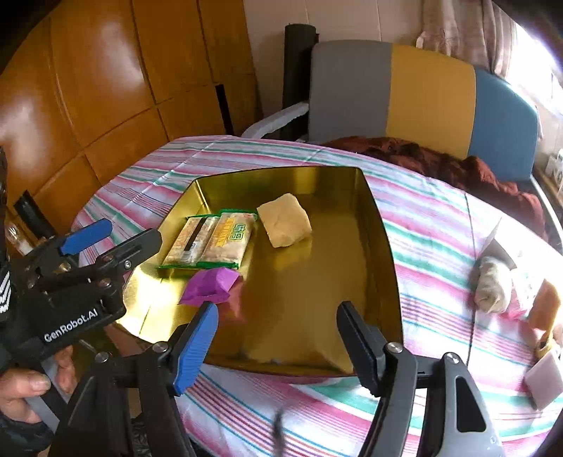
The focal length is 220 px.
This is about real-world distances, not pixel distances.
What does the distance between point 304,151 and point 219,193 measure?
0.229 m

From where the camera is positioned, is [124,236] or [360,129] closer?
[124,236]

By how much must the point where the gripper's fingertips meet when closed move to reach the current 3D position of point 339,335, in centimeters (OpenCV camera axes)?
(6.1, 5.4, 6.6)

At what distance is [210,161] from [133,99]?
1.920 feet

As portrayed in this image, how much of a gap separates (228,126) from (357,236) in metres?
1.163

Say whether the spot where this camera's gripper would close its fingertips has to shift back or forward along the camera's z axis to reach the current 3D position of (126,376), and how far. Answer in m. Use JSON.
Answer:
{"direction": "back", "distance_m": 0.077}

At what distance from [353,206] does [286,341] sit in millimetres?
219

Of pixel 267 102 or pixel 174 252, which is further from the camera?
pixel 267 102

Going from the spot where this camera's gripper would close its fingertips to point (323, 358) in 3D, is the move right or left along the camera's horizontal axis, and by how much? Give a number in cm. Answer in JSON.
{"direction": "right", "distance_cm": 4.3}

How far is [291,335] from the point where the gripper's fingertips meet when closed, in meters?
0.092

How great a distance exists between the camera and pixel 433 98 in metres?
0.527

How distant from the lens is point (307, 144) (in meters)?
0.486

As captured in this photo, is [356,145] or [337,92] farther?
[337,92]

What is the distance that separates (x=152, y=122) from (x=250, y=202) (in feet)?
2.584

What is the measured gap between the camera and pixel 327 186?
323mm

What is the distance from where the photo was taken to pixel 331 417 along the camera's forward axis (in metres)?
0.138

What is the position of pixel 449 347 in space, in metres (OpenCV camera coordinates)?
(0.184, 0.109, 0.155)

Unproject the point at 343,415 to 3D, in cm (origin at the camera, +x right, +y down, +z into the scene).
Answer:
(5.8, 14.8, 13.7)

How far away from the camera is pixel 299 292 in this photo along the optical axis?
0.233 m

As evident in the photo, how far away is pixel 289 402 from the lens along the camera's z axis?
6.03 inches

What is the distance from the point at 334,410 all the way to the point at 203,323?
146 millimetres

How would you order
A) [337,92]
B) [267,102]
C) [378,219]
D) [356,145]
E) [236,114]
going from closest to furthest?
[378,219]
[356,145]
[337,92]
[236,114]
[267,102]

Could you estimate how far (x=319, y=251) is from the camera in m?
0.267

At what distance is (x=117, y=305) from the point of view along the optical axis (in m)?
0.080

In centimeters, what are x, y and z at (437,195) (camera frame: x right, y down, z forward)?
(29.9, -9.1, 31.3)

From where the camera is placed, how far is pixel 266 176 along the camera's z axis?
330 millimetres

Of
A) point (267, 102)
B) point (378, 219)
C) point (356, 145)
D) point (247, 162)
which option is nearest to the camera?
point (378, 219)
